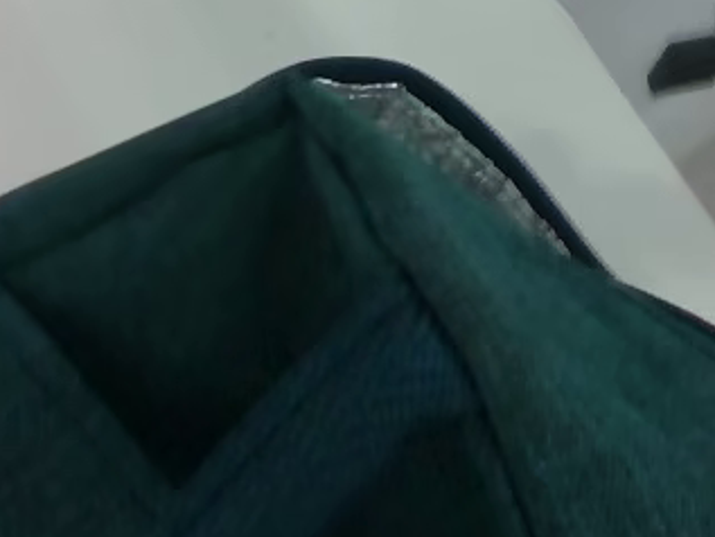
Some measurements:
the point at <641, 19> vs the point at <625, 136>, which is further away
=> The point at <641, 19>.
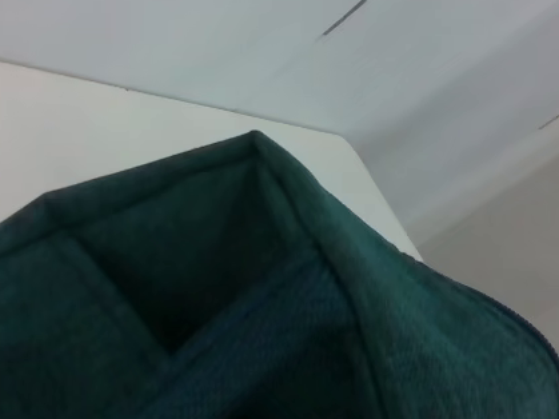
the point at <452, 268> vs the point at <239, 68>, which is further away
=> The point at <452, 268>.
